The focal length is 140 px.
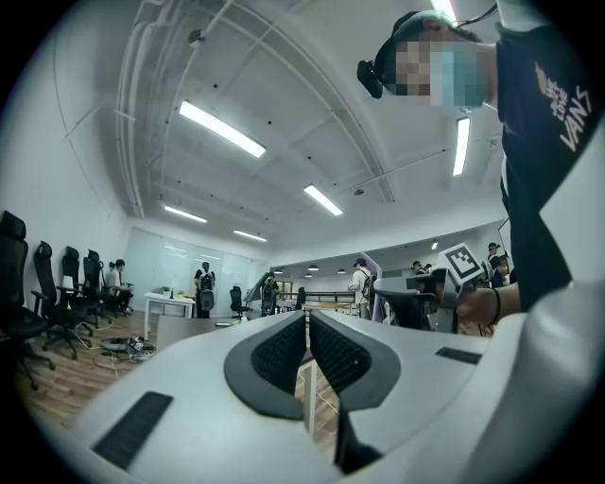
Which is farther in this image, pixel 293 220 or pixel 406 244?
pixel 293 220

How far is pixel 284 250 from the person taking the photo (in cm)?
588.9

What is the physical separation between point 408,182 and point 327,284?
505.2 cm

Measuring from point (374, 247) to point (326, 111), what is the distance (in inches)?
135.51

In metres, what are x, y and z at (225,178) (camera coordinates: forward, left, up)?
(3.345, 2.081, 1.685)

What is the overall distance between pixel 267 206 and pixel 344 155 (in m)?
2.998

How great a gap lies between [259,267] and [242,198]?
313.2 cm

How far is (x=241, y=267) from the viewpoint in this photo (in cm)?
542.7

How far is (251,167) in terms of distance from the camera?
307.8 cm

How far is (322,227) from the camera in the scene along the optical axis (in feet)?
16.520

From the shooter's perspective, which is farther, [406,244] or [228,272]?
[228,272]

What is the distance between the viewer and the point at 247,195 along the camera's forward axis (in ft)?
13.432

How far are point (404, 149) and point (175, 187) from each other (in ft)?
19.246

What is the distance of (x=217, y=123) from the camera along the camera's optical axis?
124.7 centimetres

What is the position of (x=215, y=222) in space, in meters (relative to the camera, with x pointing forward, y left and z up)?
(4.968, 3.414, 0.722)

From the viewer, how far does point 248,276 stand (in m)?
5.540

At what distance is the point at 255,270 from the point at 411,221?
5883 millimetres

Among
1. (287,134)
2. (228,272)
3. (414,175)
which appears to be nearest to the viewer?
(287,134)

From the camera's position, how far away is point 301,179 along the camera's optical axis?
11.397 ft

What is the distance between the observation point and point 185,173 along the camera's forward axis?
2.971m

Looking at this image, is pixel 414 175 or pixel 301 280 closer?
pixel 414 175

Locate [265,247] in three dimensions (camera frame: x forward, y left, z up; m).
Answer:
(6.488, 1.789, -0.274)

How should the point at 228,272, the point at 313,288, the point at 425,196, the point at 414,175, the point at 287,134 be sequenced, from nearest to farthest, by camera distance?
the point at 287,134
the point at 414,175
the point at 425,196
the point at 228,272
the point at 313,288
